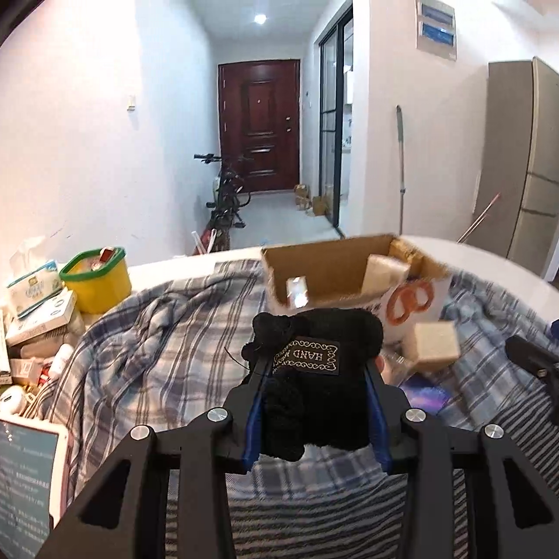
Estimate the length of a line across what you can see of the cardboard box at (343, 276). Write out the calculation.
Real size ≈ 24.6 cm
Endpoints: (262, 255), (443, 303)
Apparent size = √((443 - 262)² + (303 - 255)²) = 187 px
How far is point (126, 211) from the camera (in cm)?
95.8
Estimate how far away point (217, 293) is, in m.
0.411
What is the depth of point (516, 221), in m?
1.369
